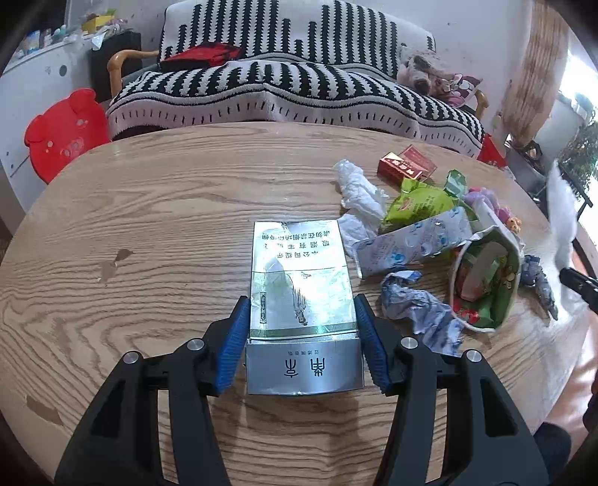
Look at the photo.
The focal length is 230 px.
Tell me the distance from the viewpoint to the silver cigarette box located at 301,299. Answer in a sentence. The estimated depth of the silver cigarette box located at 301,299 from the camera is 11.2 cm.
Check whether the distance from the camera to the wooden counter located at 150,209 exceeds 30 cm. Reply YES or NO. NO.
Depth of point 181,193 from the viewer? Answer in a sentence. The distance between the lens and point 181,193 is 21.8 cm.
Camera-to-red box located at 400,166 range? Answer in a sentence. By my estimate, the red box located at 400,166 is 26.3 cm from the camera.
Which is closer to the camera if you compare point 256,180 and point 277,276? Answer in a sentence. Measured from the camera, the closer of point 256,180 and point 277,276 is point 277,276.
